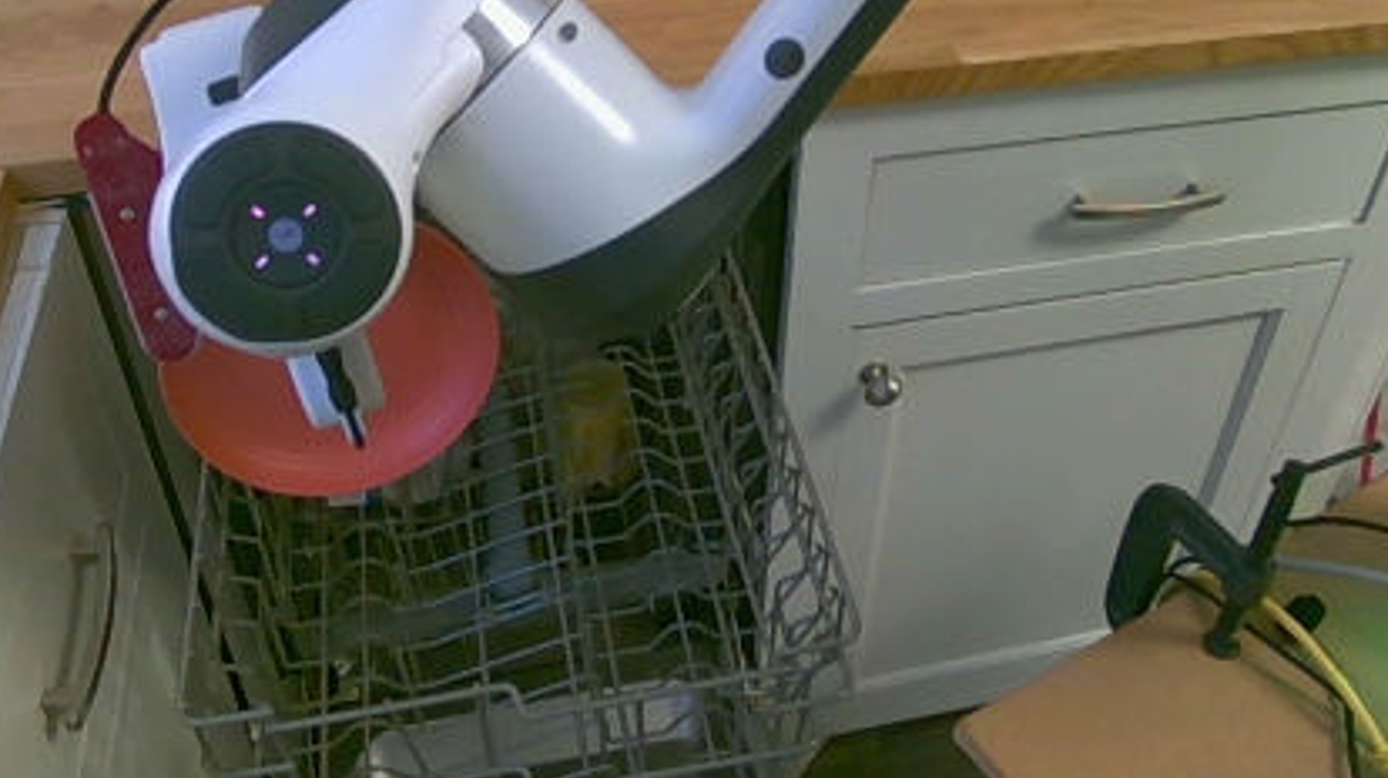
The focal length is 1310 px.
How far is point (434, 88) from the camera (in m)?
0.426
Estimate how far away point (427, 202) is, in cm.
47.9
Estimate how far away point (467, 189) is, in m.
0.460
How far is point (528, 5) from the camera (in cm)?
45.3
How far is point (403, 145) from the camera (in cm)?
41.3
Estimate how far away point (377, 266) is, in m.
0.406
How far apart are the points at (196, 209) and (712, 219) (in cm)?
17.4
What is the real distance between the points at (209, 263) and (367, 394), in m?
0.194
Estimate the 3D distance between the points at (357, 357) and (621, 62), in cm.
19.5
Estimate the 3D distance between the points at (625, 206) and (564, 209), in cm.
2.1
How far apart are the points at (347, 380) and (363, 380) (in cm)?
0.7
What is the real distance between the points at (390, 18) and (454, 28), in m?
0.021
